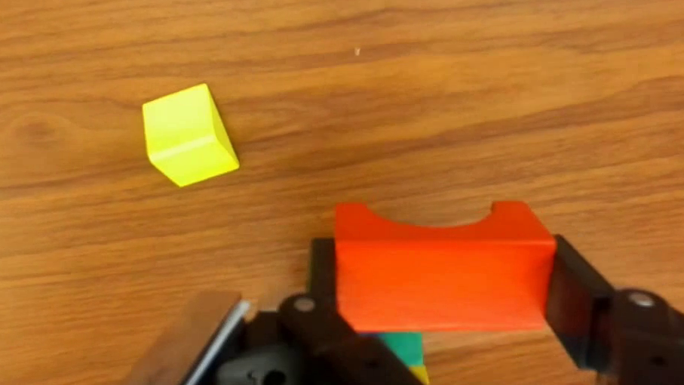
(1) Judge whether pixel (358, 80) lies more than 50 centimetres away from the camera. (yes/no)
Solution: No
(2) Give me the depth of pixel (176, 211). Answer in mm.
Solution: 252
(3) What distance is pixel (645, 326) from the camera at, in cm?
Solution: 11.1
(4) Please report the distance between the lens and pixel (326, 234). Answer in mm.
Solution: 254
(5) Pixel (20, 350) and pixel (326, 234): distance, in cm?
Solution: 16.6
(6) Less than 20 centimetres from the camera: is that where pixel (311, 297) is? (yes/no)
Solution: Yes
